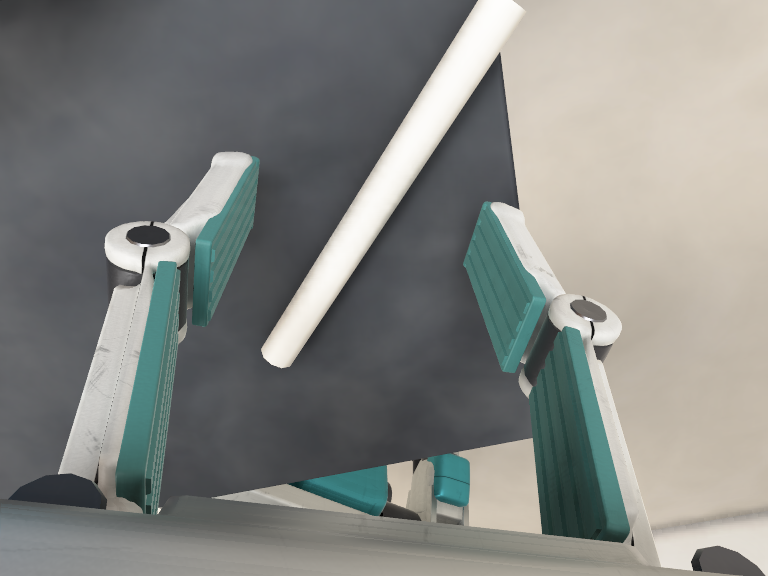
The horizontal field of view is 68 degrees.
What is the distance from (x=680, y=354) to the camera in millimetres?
1207

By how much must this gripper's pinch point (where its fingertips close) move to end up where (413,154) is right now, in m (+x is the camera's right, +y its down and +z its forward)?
(0.014, -0.027, 0.008)

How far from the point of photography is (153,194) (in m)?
0.199

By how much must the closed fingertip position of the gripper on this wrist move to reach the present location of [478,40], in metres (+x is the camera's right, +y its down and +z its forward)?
(0.032, -0.055, -0.009)

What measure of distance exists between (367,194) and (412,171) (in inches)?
0.66

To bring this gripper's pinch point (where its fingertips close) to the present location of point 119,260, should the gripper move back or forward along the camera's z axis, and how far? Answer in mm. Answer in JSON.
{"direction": "back", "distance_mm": 57}

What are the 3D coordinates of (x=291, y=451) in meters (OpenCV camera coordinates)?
(-0.043, 0.077, 0.267)

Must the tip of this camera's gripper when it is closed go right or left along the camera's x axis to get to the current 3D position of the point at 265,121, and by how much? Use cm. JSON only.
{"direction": "left", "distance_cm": 3.4}

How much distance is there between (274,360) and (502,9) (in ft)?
0.474

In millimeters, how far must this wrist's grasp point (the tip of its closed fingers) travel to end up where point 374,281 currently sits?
49

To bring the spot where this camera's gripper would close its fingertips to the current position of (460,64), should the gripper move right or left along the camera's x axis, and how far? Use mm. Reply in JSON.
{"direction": "right", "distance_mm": 27}

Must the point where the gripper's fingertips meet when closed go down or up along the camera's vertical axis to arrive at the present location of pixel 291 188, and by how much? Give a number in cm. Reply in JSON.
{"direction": "up", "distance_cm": 1.9}

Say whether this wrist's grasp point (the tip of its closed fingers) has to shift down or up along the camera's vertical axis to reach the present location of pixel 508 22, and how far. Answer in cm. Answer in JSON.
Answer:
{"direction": "up", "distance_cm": 6.0}

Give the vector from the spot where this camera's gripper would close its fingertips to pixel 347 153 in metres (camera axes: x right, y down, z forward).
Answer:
(-0.007, -0.030, 0.021)

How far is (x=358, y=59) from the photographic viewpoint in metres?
0.177

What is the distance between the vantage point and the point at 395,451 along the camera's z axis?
0.881 feet

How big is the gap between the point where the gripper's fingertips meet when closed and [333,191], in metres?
0.036

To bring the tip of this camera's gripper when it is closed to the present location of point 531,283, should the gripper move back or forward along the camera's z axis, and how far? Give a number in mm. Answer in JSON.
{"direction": "back", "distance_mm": 29}

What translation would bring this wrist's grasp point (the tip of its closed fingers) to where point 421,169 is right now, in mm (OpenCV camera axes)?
(18, -26, 25)
